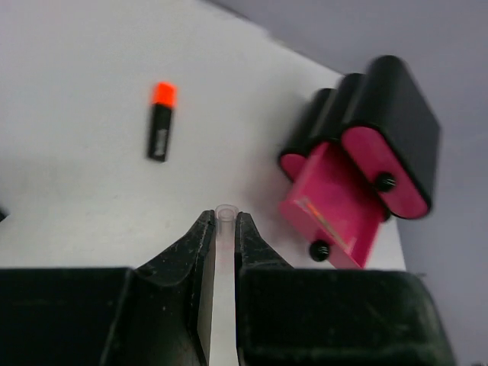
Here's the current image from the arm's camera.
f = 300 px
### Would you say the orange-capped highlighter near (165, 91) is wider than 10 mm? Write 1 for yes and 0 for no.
1

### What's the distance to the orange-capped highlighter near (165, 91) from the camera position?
I'd estimate 15.2 in.

